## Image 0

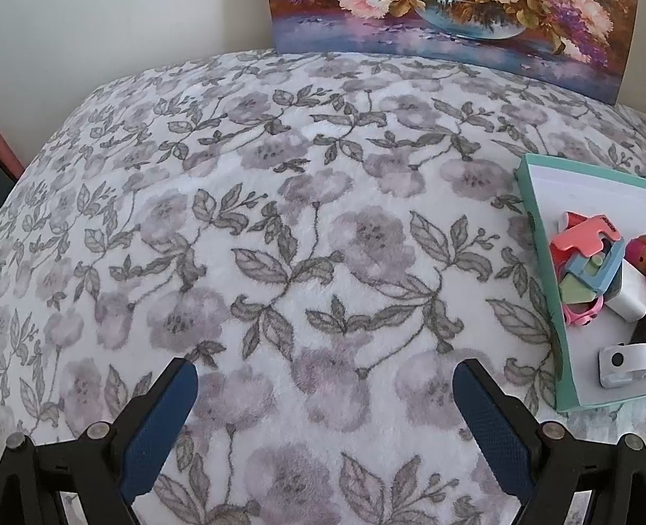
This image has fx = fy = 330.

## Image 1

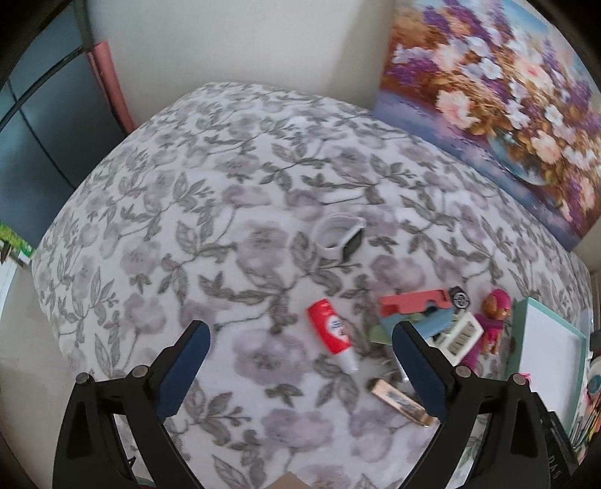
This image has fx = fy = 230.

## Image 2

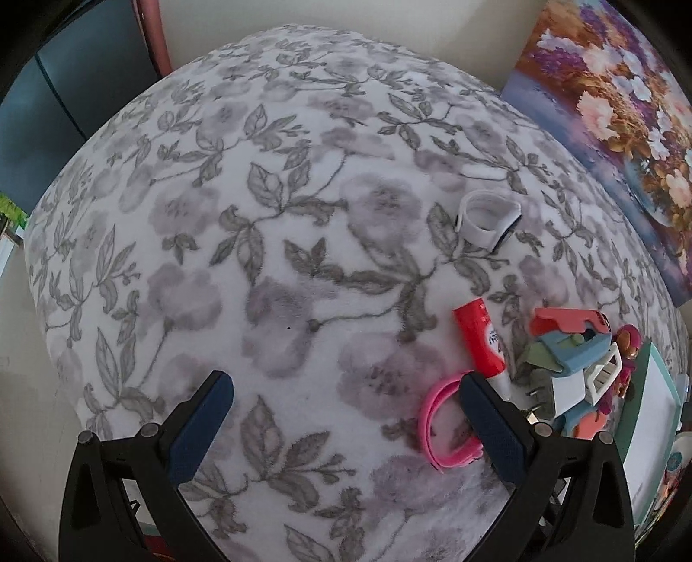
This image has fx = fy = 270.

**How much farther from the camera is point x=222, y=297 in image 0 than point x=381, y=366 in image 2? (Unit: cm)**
9.5 centimetres

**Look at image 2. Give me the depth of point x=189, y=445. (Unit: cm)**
About 6.6 centimetres

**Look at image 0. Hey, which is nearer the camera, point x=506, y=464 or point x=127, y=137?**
Point x=506, y=464

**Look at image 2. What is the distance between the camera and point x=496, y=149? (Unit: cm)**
About 23.5 centimetres

